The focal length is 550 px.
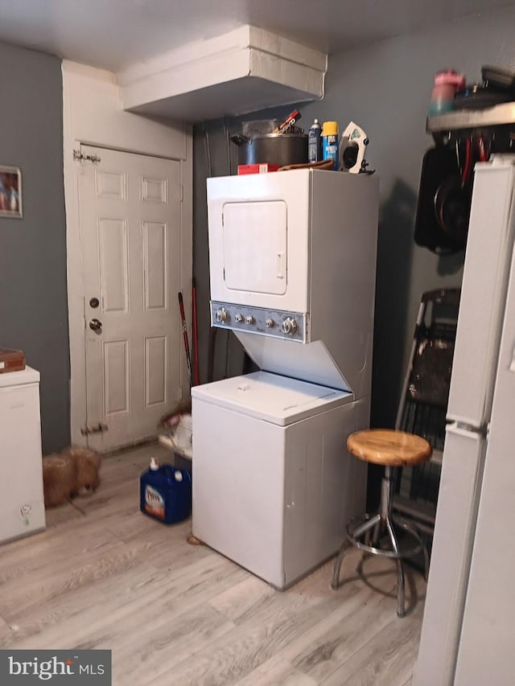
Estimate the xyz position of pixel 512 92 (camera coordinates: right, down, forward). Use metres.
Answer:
(0.85, -0.83, 1.81)

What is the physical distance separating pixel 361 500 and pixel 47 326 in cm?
204

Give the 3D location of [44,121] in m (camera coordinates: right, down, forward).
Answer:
(-1.19, -1.24, 3.06)

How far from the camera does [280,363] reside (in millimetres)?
2650

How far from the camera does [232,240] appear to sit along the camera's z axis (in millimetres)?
2318

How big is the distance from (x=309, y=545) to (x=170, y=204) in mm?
2409

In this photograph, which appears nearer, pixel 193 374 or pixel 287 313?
pixel 287 313

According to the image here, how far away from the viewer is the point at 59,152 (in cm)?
315

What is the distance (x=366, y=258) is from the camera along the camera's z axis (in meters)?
2.38

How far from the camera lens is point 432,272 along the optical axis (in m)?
2.58

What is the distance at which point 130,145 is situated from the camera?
3.44 meters

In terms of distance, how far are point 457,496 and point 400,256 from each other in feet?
5.01

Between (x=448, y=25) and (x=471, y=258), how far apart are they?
1626mm

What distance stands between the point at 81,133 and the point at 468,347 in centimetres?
272

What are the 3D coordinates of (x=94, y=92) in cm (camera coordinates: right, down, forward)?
(-96, -147, 322)

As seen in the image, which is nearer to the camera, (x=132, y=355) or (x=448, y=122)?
(x=448, y=122)

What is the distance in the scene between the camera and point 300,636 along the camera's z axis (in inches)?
80.1

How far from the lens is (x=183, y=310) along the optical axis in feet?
12.8

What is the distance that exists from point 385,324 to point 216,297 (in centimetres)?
90

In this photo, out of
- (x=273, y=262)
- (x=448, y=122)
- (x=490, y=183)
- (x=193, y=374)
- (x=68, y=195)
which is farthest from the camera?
(x=193, y=374)

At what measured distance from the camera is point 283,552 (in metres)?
2.25

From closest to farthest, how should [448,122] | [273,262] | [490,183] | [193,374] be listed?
[490,183] → [448,122] → [273,262] → [193,374]

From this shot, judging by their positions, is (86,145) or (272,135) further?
(86,145)
